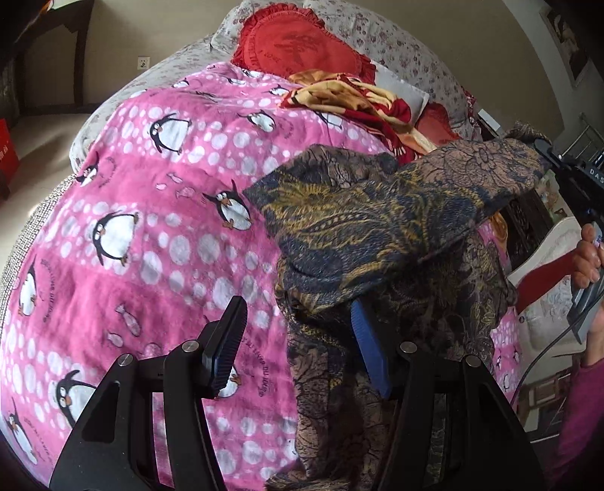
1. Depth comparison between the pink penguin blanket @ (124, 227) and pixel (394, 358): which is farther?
pink penguin blanket @ (124, 227)
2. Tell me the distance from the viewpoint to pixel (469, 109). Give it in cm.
79.3
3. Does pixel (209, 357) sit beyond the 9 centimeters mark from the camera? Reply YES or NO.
NO
